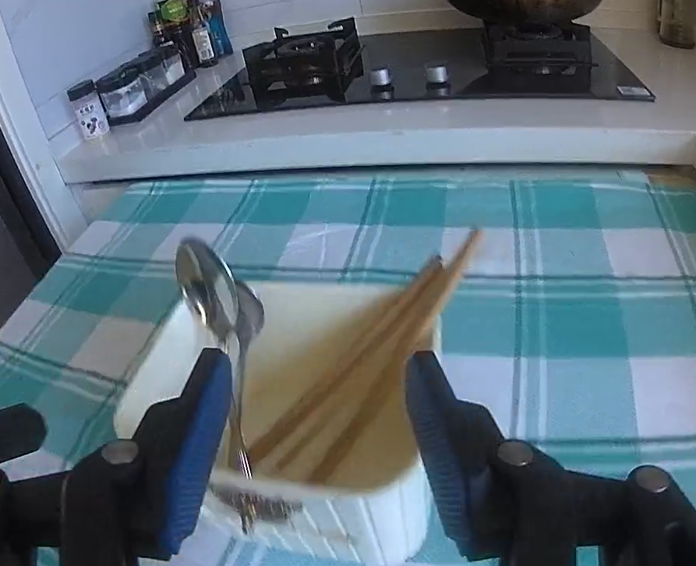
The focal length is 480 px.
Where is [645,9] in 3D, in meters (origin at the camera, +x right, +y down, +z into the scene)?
(0.706, -0.600, 0.813)

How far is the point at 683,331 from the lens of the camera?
1.127ft

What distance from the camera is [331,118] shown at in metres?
0.64

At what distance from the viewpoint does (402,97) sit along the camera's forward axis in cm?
64.7

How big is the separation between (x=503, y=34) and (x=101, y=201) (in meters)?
0.76

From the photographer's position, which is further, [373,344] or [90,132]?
[90,132]

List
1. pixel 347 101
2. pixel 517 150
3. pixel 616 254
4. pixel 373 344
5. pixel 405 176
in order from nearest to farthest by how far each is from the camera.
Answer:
pixel 373 344 → pixel 616 254 → pixel 517 150 → pixel 405 176 → pixel 347 101

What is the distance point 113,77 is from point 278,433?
766 millimetres

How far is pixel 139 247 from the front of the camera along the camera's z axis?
57.6 cm

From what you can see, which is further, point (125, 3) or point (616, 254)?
point (125, 3)

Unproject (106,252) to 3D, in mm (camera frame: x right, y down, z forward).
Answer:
(-322, -36, 583)

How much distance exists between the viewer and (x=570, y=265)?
43.2cm

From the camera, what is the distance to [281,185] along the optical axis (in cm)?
62.5

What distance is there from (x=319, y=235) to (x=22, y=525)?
1.574ft

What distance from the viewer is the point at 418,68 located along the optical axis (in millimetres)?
738

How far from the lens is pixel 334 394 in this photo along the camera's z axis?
275mm

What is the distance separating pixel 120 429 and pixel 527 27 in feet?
2.54

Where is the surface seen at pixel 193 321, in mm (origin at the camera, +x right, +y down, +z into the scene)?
(-95, 25, 286)

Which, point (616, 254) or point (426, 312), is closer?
point (426, 312)

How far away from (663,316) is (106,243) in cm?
66.2

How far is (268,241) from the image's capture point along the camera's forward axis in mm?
543

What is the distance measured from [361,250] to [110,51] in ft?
2.46

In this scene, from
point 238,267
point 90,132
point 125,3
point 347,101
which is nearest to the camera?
point 238,267
